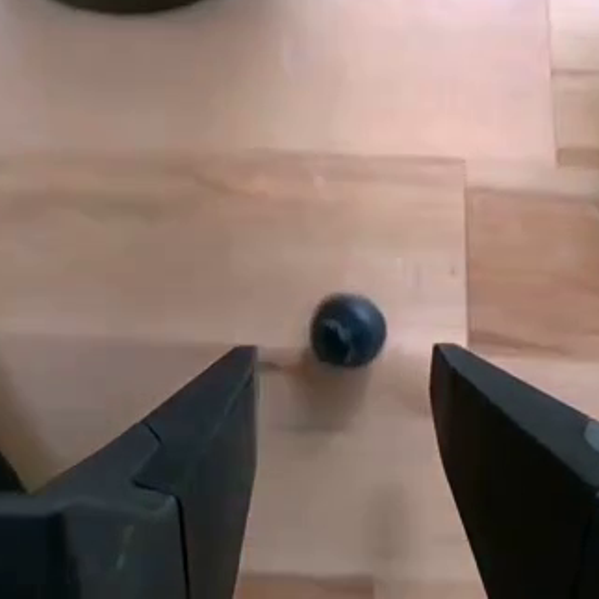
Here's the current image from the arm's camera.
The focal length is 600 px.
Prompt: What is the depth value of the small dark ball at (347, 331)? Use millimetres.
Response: 117 mm

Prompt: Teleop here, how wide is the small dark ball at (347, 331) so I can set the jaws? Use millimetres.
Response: 15 mm

